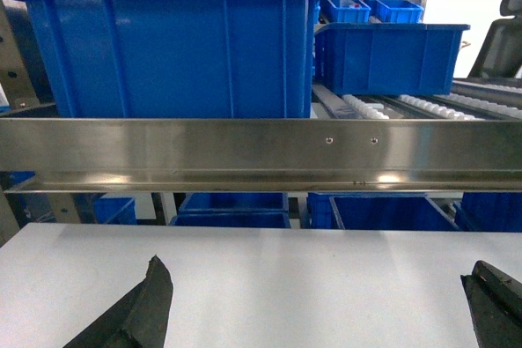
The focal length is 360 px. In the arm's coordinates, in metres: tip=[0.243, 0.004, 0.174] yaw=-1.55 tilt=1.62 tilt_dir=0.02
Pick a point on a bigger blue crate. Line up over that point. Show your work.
Bigger blue crate: pixel (172, 51)
Going straight down, the gripper lands: below the image
Gap right in the image ≈ -0.148 m
Gap up in the image ≈ 0.381 m
Image right, in the arm's axes = (cos(yaw), sin(yaw)) = (cos(-1.55), sin(-1.55)) = (0.021, -1.000)
Image up, in the arm's axes = (-sin(yaw), cos(yaw)) = (1.000, 0.021)
Move = gap right * image right + gap up * image up = -0.148 * (0.021, -1.000) + 0.381 * (1.000, 0.021) = (0.378, 0.156) m
New position = tip + move = (0.243, 0.004) + (0.378, 0.156) = (0.621, 0.160) m
Distance to move = sqrt(0.378^2 + 0.156^2) = 0.409 m
Already lined up (within 0.02 m)? 0.409 >= 0.02, so no
